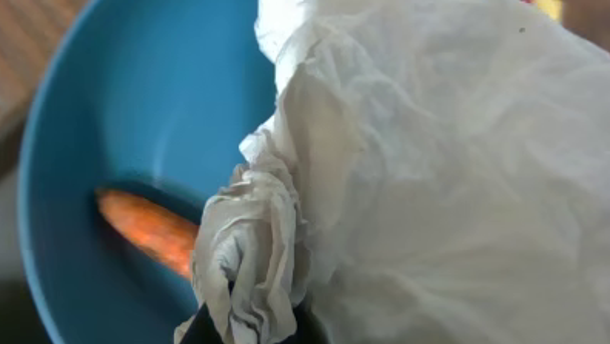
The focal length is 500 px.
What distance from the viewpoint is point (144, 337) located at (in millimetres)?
177

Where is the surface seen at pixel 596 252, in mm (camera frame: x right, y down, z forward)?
(48, 13, 91)

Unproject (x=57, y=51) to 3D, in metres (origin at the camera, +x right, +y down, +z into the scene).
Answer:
(-0.073, -0.035, 0.138)

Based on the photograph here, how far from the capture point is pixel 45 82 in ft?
0.452

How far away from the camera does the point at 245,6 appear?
0.640 feet

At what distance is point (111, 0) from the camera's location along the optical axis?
0.146m

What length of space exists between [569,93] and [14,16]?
7.25 inches

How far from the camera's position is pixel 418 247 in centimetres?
8.0

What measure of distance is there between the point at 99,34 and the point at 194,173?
0.071 metres

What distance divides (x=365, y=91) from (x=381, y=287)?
0.029 metres

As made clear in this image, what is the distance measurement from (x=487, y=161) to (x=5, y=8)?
0.589 feet

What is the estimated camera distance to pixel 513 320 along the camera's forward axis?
0.269 ft

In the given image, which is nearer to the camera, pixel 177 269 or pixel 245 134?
pixel 177 269

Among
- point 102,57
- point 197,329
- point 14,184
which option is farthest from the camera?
point 14,184

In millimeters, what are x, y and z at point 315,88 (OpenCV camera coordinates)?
(1, -13, 75)

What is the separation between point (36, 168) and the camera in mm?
143

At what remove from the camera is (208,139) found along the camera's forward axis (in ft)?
0.665

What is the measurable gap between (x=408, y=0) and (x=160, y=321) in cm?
15.5

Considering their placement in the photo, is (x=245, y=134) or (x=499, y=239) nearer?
(x=499, y=239)

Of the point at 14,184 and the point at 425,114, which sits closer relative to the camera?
the point at 425,114

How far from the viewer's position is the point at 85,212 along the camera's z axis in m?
0.171

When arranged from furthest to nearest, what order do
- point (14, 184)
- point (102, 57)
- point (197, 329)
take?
1. point (14, 184)
2. point (102, 57)
3. point (197, 329)

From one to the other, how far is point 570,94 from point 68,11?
0.174 meters
